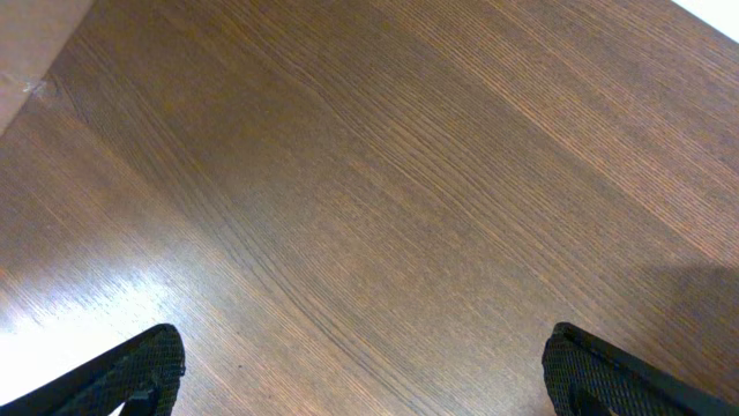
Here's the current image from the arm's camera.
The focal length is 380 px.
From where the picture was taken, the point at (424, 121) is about 34 centimeters away.
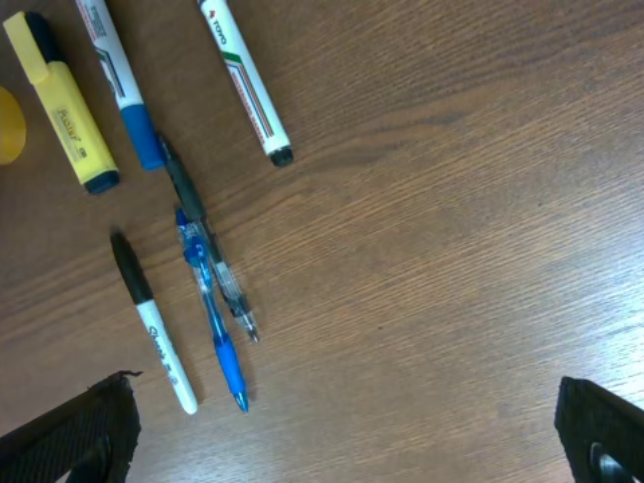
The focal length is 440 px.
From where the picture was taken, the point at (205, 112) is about 28 centimeters away.
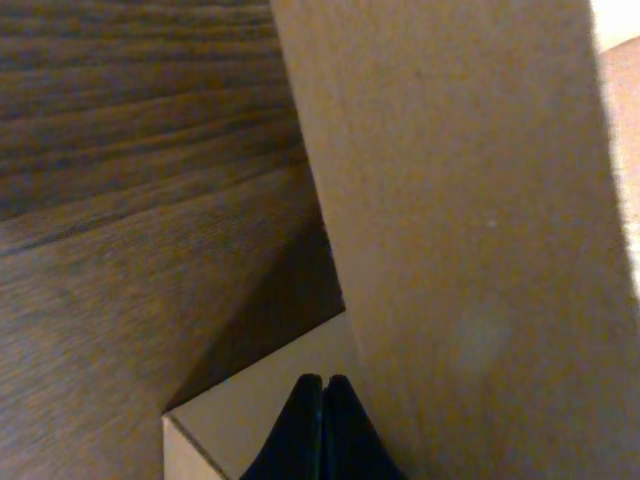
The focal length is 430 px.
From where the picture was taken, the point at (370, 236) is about 6 centimeters away.
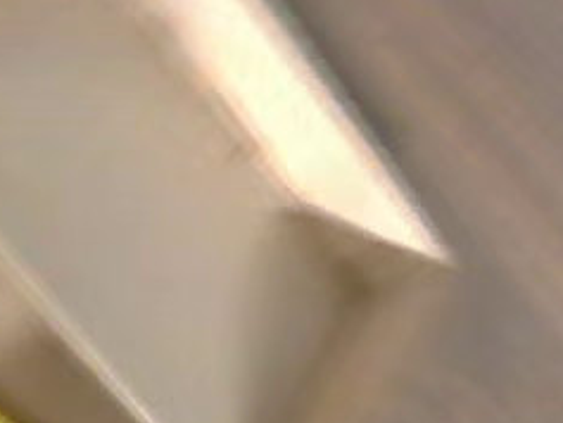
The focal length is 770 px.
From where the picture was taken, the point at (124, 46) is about 30 centimeters away.
